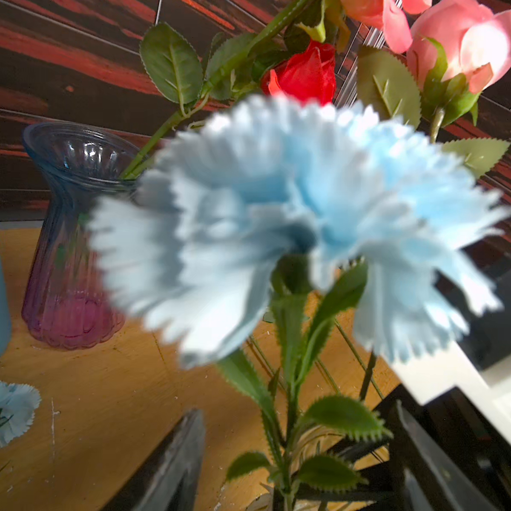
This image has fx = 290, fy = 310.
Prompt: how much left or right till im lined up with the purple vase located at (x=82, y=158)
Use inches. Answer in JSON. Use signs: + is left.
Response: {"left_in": 8}

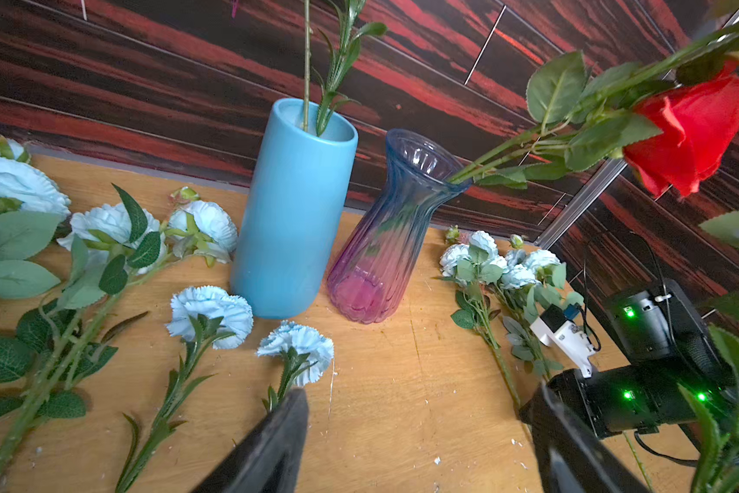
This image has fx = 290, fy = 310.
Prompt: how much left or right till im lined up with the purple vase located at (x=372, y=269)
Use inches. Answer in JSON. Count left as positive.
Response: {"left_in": 2}

